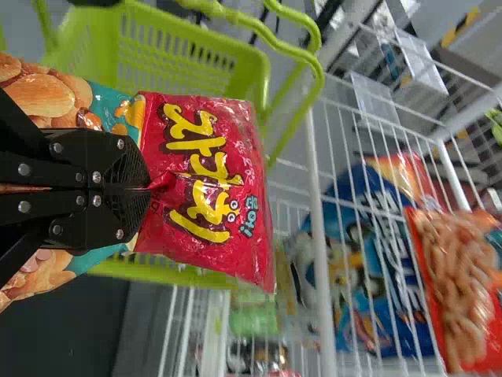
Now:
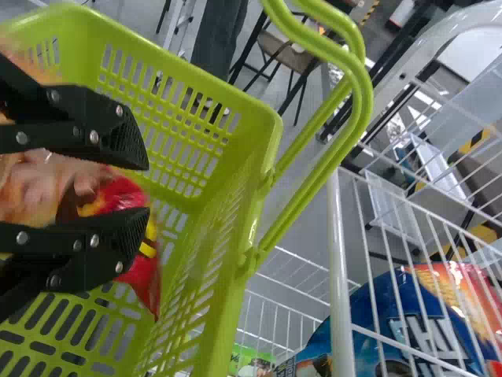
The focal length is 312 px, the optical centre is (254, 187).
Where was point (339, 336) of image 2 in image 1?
[314, 202]
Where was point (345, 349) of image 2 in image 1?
[317, 207]
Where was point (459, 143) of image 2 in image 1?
[444, 30]
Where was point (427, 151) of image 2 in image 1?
[411, 46]
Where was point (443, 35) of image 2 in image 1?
out of view
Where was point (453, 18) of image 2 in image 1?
out of view
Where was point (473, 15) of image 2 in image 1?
out of view
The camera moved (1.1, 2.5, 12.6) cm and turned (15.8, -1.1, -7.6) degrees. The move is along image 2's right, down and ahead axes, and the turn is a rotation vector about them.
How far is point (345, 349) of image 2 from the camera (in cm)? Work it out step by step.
Match in image 1: (317, 207)
Lens distortion: small
Without the rotation = (317, 207) rotated by (-15.8, 1.1, 7.6) degrees = (318, 307)
Shift in y = 307 − 349 = -42 px
Pixels from centre = 307 − 187 = 120 px
Depth = (focal length × move down − pixels from centre × move ahead) ÷ shift = (312 × 2.5 − 120 × 12.6) ÷ (-42) = (780 − 1512) ÷ (-42) = -732 ÷ (-42) = 17.4 cm
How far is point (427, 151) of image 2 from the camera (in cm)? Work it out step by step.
Match in image 1: (411, 46)
Lens distortion: small
Without the rotation = (411, 46) rotated by (-15.8, 1.1, 7.6) degrees = (418, 160)
Shift in x = 418 − 427 = -9 px, too small to triangulate
Estimated depth ≈ 198.0 cm
